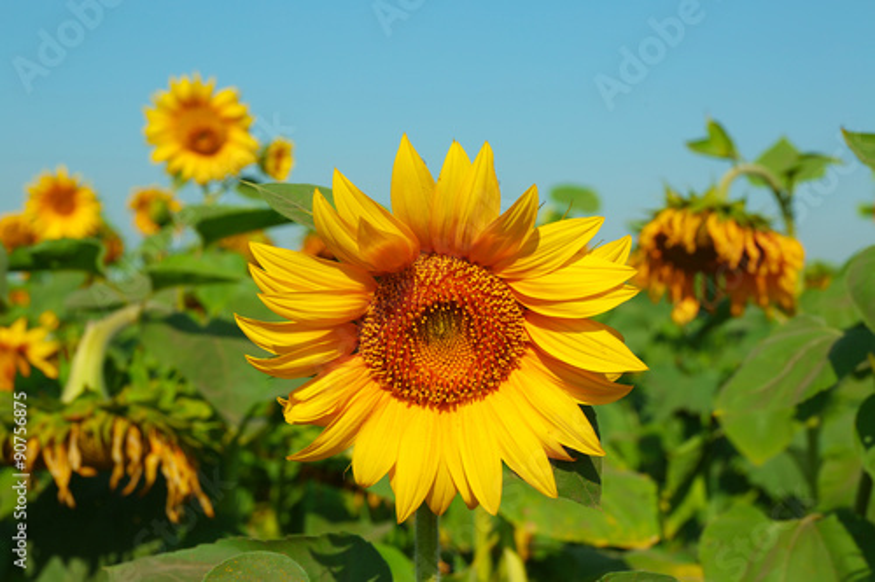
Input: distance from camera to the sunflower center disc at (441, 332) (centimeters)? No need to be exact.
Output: 71 cm or so.
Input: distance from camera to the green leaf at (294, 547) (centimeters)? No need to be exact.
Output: 68 cm or so.
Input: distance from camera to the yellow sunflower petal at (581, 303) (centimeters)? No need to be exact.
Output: 64 cm or so.
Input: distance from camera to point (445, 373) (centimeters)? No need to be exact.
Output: 69 cm or so.
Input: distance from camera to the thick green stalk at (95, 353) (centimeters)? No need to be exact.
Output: 92 cm or so.
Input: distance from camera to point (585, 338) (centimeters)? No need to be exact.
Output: 65 cm or so.
